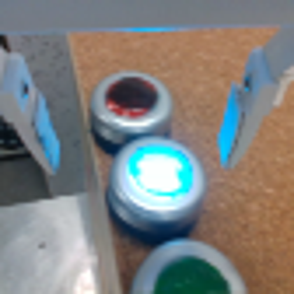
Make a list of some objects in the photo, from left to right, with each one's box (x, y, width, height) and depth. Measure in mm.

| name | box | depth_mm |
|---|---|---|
| silver metal plate | [0, 192, 94, 102] | 702 |
| silver button with red top | [91, 70, 81, 74] | 285 |
| silver button with blue light | [108, 136, 98, 102] | 240 |
| silver button with green top | [130, 238, 118, 56] | 209 |

